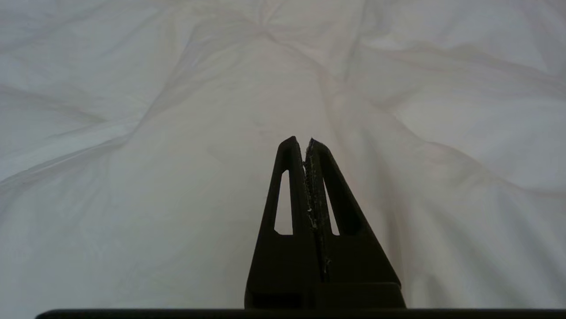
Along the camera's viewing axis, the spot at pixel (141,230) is 7in out.
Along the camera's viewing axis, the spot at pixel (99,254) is 7in out.
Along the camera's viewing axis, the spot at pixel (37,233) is 7in out.
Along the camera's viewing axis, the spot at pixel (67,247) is 7in out.
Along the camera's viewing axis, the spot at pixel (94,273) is 7in out.
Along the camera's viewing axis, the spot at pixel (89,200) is 7in out.
